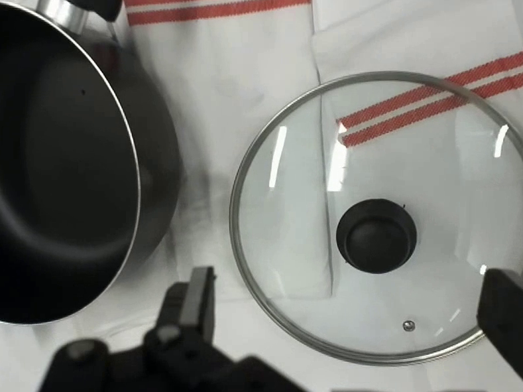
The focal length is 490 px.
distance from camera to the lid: 14.9 inches.
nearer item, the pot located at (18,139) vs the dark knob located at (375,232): The dark knob.
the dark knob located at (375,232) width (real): 2.3 inches.
